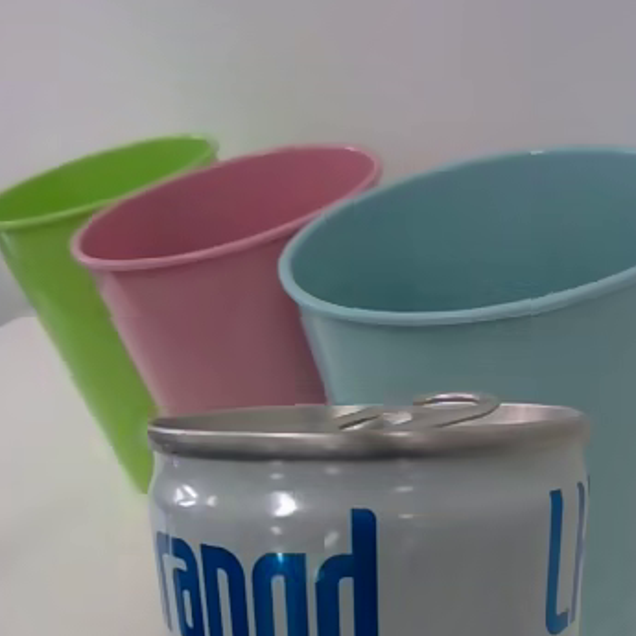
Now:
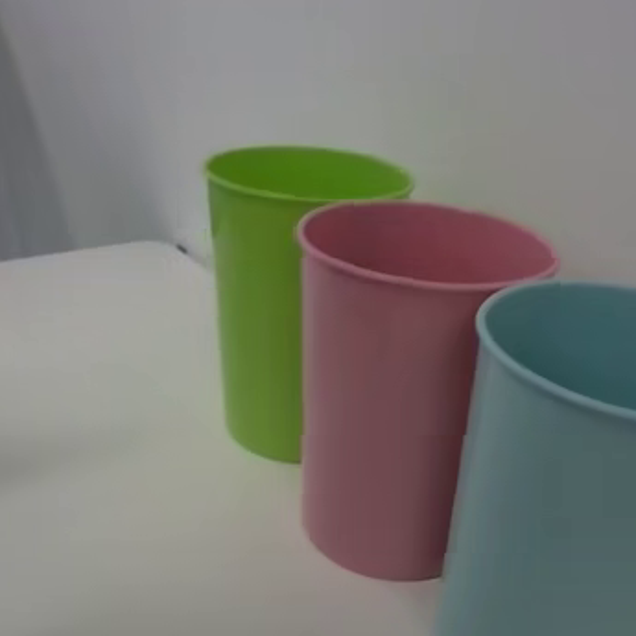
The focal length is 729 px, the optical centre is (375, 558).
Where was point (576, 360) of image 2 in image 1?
[432, 273]
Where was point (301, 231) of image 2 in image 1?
[76, 246]
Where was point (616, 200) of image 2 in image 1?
[432, 76]
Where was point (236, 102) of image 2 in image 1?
[30, 137]
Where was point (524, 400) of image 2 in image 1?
[351, 345]
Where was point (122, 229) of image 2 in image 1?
out of view
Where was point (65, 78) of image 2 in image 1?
out of view
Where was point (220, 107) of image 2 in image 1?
[18, 150]
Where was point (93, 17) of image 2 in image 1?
out of view
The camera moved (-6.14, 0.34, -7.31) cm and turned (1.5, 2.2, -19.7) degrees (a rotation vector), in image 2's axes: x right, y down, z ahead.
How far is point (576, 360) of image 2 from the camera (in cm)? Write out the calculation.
In image 1: (432, 273)
Lens distortion: small
Without the rotation = (432, 273) rotated by (-1.5, -2.2, 19.7) degrees = (492, 326)
Shift in x = 492 − 576 = -84 px
Pixels from centre = 492 − 375 = 117 px
Depth = (focal length × move right − pixels from centre × move ahead) ÷ shift = (729 × (-6.14) − 117 × (-7.31)) ÷ (-84) = (-4476.06 − (-855.27)) ÷ (-84) = -3620.79 ÷ (-84) = 43.1 cm
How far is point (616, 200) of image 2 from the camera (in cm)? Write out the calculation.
In image 1: (432, 76)
Lens distortion: too large to triangulate
Depth by eye ≈ 52.1 cm
